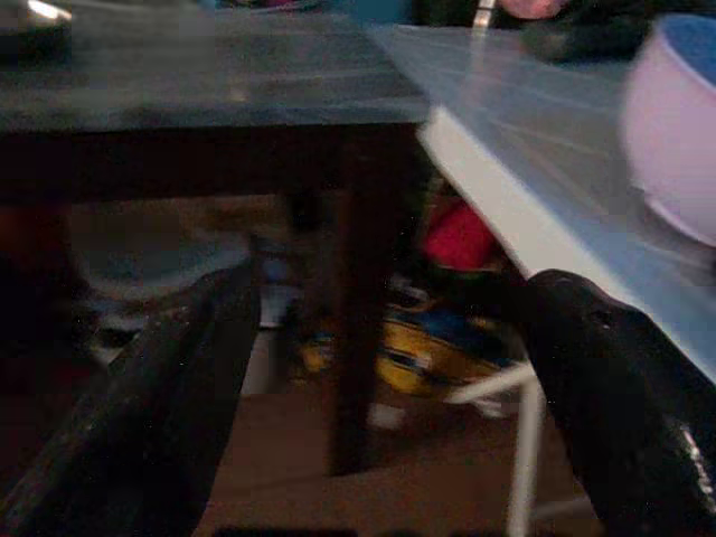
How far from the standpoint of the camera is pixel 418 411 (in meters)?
0.920

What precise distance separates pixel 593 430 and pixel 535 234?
0.187m

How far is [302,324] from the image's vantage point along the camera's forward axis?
0.895m

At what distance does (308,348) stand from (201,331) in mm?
846

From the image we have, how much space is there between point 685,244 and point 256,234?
72.4cm

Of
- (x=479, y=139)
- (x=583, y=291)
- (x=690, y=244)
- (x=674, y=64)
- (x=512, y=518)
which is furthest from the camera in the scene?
(x=512, y=518)

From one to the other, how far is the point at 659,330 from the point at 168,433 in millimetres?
75

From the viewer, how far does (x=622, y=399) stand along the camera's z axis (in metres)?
0.066

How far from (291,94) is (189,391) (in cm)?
35.6

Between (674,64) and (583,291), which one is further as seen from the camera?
(674,64)

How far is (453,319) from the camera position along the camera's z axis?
3.069 feet

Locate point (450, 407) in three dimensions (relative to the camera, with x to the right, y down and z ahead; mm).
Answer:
(181, 286, 932)

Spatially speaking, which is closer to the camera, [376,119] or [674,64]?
[674,64]

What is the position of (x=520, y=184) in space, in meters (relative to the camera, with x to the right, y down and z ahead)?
(0.091, -0.049, 0.260)

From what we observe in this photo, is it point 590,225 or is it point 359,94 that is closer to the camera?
point 590,225

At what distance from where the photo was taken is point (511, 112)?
36.1 centimetres

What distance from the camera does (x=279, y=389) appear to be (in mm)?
924

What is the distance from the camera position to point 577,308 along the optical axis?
80 mm

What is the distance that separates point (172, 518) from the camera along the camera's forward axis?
0.209 feet

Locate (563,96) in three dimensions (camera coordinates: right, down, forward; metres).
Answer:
(0.181, -0.156, 0.406)

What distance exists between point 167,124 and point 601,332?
1.122 ft

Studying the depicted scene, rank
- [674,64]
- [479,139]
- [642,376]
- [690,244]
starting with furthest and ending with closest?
[479,139], [690,244], [674,64], [642,376]

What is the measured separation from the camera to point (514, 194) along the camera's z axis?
0.863 feet
